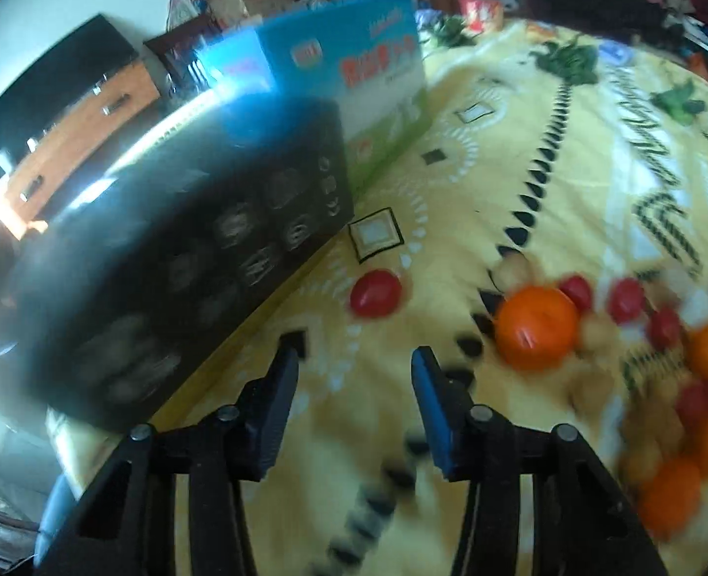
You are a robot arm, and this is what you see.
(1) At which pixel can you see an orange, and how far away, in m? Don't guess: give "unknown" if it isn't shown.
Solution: (537, 327), 0.12 m
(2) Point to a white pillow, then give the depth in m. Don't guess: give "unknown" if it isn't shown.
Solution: unknown
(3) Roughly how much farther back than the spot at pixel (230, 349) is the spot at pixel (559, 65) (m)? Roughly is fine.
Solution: roughly 0.13 m
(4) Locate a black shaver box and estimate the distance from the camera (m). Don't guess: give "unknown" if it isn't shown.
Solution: (182, 265), 0.10 m
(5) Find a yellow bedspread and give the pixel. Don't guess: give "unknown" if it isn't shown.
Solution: (453, 192)
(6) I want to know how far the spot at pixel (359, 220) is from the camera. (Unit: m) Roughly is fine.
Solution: roughly 0.21 m
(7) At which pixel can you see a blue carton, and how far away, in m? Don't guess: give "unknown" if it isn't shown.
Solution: (355, 58), 0.16 m
